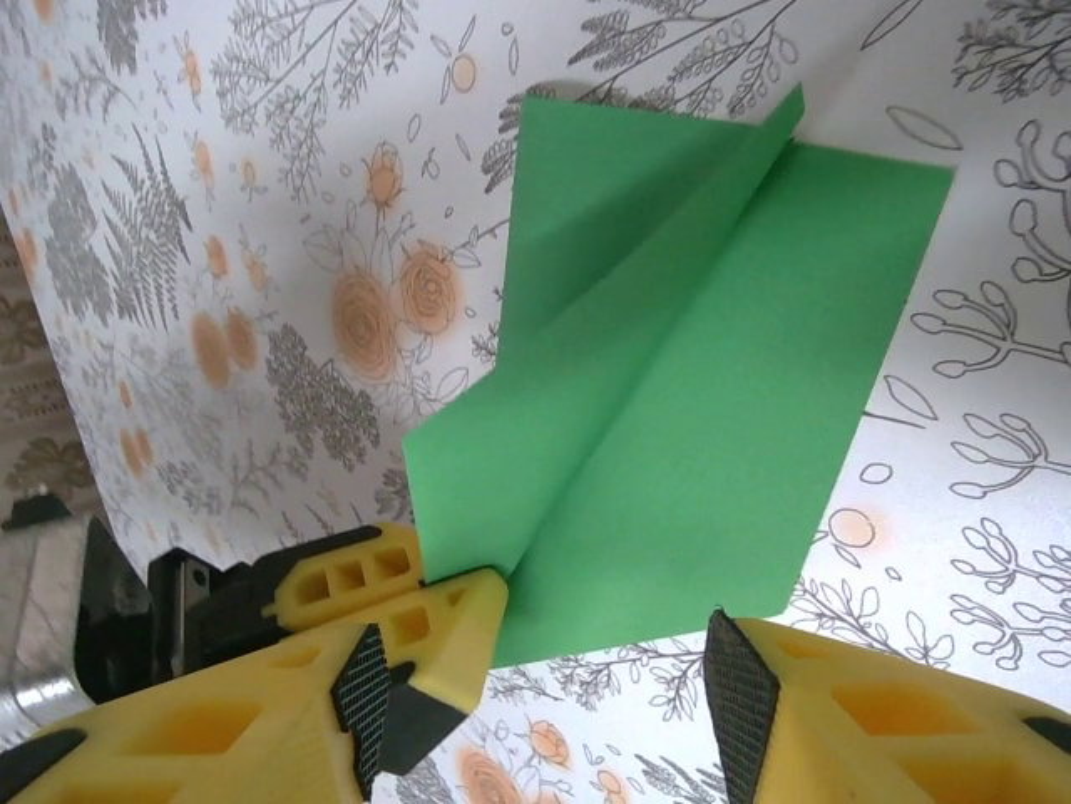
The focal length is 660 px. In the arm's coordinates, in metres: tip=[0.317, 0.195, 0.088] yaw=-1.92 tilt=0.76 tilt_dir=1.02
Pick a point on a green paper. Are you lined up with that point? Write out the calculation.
Green paper: pixel (641, 461)
Spot straight below the gripper: (770, 488)
Offset right in the picture ≈ -0.033 m
Offset up in the picture ≈ -0.001 m
Picture right, in the arm's axes = (cos(yaw), sin(yaw)) = (cos(-1.92), sin(-1.92)) = (-0.342, -0.940)
Picture up, in the arm's axes = (-sin(yaw), cos(yaw)) = (0.940, -0.342)
Move = offset right · picture right + offset up · picture up = -0.033 · (-0.342, -0.940) + (-0.001) · (0.940, -0.342) = (0.010, 0.031) m
Goal = tip + move = (0.317, 0.195) + (0.010, 0.031) = (0.327, 0.226) m
Distance to move = √(0.010² + 0.031²) = 0.033 m
Lined up (within 0.02 m)? 0.033 ≥ 0.02, so no
